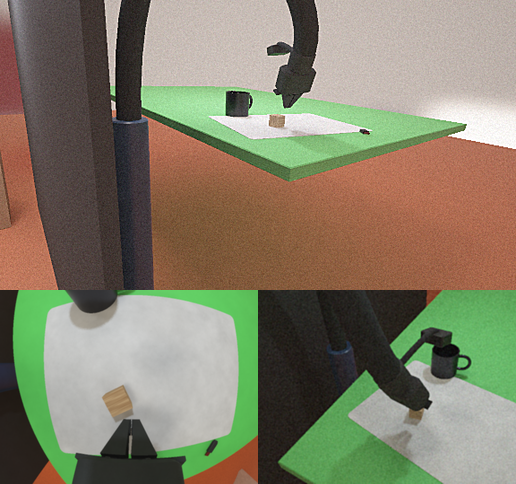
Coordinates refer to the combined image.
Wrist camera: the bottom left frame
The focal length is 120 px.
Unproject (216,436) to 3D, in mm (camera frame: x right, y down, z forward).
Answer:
(210, 117, 219)

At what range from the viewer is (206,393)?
0.205 m

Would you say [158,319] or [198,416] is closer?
[158,319]

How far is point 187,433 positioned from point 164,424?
58 mm

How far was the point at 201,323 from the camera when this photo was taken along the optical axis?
188mm

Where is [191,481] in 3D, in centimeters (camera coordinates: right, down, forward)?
(76.7, 119.1, 104.4)

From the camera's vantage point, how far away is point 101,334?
0.189 m

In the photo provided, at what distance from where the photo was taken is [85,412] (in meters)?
0.204

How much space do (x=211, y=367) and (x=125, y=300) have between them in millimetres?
210

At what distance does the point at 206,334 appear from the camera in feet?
0.627

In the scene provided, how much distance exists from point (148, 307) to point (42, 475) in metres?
1.906

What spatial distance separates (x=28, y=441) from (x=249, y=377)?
86.6cm

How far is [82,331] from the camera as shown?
18.7cm

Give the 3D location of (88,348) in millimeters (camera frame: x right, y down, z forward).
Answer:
(-69, -65, 191)

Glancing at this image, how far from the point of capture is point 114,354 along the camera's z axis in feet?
0.635

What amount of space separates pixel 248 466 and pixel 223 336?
9.244ft

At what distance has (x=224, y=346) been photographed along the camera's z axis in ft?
0.636

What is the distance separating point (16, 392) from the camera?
1.324 ft

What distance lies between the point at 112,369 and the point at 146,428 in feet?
0.396
